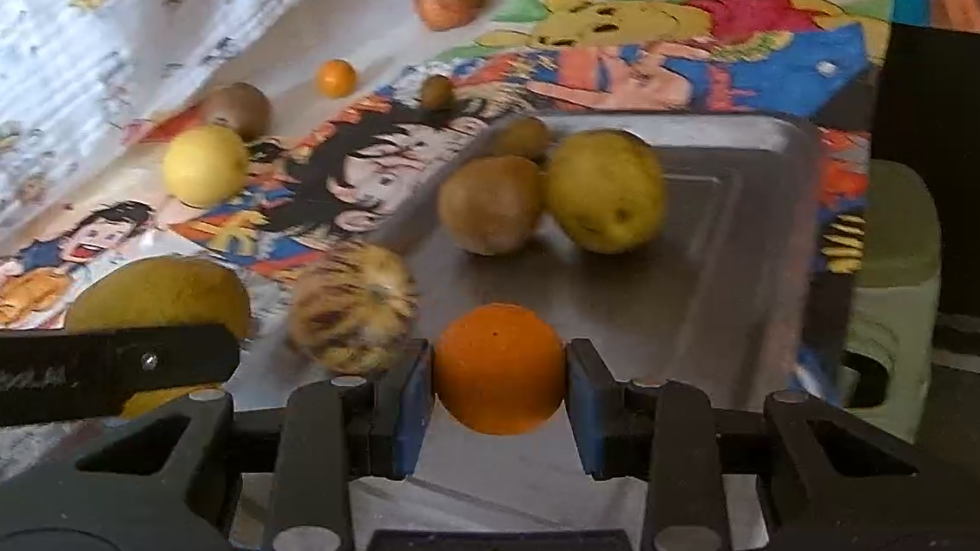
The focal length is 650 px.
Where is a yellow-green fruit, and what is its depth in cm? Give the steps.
Position in the image: (604, 179)
Edge pixels: (605, 130), (605, 253)
Apparent size = 253 − 130 = 123 px
Physical size ≈ 5.1 cm
Depth = focal length × physical size ÷ apparent size = 650 × 5.1 ÷ 123 = 27.0 cm
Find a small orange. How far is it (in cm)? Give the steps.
Position in the image: (498, 359)
Edge pixels: (499, 304), (499, 434)
Apparent size = 434 − 304 = 130 px
Physical size ≈ 2.8 cm
Depth = focal length × physical size ÷ apparent size = 650 × 2.8 ÷ 130 = 14.0 cm
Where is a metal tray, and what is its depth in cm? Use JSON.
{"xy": [706, 305], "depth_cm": 24.0}
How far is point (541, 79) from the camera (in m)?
0.45
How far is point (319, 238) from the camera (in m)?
0.35
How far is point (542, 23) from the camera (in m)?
0.60
